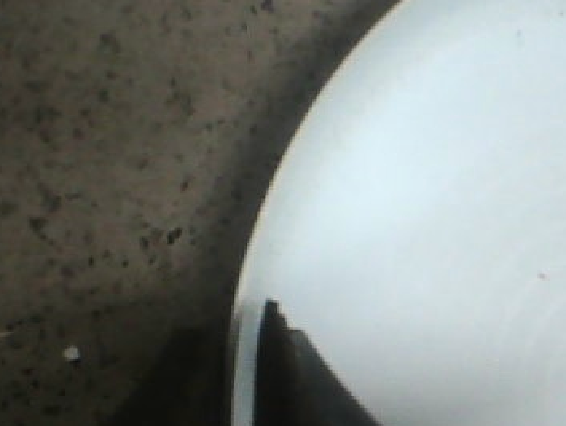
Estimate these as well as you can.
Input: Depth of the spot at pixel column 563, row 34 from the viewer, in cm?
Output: 16.9 cm.
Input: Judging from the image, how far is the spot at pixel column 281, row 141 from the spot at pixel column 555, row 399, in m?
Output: 0.078 m.
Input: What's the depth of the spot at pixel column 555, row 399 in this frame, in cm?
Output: 16.4 cm.
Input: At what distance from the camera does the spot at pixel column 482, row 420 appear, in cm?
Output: 15.7 cm.
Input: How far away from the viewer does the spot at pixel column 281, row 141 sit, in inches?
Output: 5.7 in.
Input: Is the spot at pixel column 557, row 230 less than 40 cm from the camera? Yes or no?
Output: Yes.
